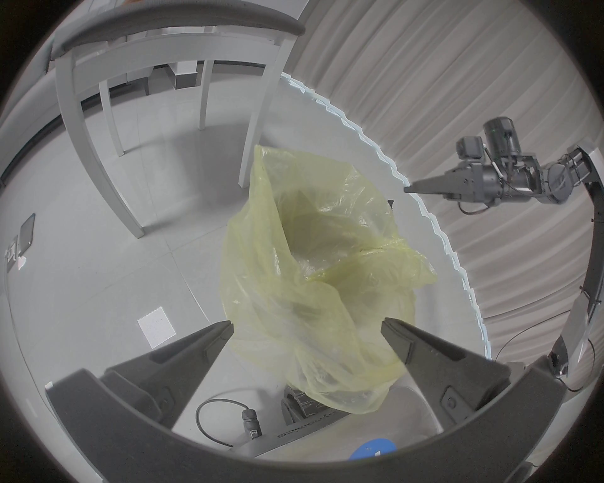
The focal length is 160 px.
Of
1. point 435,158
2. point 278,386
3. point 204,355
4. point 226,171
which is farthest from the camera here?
point 435,158

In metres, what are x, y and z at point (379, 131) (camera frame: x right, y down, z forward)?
(0.627, -0.902, 1.091)

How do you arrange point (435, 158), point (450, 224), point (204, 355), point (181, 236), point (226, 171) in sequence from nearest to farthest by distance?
point (204, 355), point (181, 236), point (226, 171), point (435, 158), point (450, 224)

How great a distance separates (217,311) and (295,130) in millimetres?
907

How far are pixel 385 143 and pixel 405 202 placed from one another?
53.6 centimetres

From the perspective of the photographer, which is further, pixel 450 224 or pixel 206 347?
pixel 450 224

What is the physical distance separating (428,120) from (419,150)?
244mm

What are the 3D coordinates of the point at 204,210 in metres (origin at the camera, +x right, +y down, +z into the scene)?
(-0.271, -0.088, 0.408)

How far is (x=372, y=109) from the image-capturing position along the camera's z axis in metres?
1.045

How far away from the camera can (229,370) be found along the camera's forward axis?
11.00 inches

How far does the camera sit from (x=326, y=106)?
125.0cm

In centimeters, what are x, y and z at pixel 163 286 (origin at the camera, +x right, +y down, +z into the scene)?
(-31.6, 10.0, 29.3)

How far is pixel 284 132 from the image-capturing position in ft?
2.398

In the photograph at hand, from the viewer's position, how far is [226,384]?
0.861ft

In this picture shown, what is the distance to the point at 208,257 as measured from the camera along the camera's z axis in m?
0.366

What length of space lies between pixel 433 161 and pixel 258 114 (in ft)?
4.135

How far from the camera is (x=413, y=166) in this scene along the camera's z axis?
40.66 inches

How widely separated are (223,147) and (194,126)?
0.196 m

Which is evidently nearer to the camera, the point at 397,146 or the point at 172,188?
the point at 172,188

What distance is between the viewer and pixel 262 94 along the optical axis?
0.253 metres

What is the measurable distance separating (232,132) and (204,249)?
0.533 meters

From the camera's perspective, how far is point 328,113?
1.170 meters

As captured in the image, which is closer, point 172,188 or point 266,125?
point 172,188
